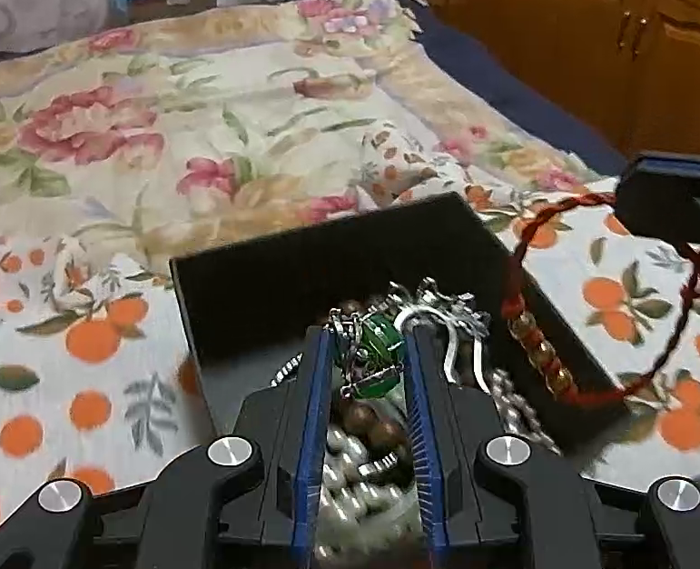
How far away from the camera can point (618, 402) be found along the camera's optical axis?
6.91 inches

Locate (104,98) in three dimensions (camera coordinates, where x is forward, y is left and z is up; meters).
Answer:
(0.955, 0.475, 0.341)

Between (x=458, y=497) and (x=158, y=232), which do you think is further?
(x=158, y=232)

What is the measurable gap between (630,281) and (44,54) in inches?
49.55

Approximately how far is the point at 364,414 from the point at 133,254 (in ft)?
1.716

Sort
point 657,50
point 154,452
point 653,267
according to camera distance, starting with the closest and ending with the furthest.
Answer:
point 154,452 → point 653,267 → point 657,50

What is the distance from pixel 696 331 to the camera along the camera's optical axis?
0.266 meters

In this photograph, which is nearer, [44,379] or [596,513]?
[596,513]

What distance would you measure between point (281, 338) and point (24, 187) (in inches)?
28.09

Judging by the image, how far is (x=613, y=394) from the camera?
177mm

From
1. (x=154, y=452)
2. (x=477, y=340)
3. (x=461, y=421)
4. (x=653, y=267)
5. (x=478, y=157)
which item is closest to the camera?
(x=461, y=421)

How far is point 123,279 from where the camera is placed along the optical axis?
545mm

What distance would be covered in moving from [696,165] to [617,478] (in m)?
0.153

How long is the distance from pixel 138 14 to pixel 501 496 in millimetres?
1841

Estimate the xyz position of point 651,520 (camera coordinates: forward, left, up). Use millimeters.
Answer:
(68, -43, -36)

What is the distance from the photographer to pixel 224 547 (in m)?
0.072

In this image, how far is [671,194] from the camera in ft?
0.369

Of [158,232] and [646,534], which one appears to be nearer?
[646,534]

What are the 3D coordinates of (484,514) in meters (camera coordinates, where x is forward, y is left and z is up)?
(0.077, -0.019, -0.035)

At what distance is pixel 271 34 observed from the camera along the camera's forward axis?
1.157m

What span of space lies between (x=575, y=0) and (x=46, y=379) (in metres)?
1.611

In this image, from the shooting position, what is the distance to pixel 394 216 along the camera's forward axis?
234 millimetres

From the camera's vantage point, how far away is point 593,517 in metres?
0.069
